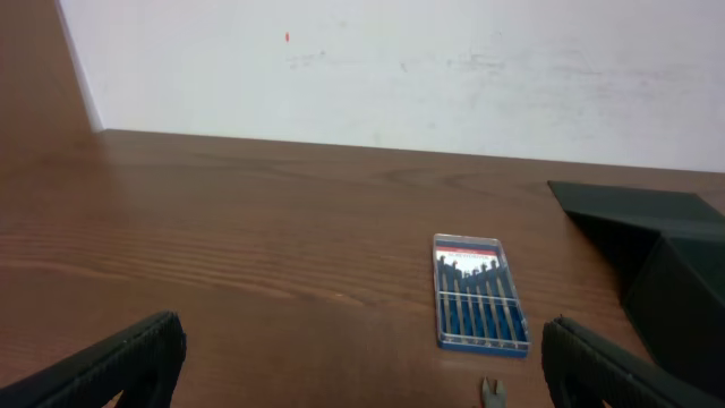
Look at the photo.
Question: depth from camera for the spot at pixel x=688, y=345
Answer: It's 245 mm away.

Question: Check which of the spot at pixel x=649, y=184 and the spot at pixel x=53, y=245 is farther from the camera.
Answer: The spot at pixel x=649, y=184 sits farther back.

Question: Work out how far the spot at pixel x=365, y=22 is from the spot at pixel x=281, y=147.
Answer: 237 mm or so.

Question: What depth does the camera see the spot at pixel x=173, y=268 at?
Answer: Roughly 360 mm from the viewpoint.

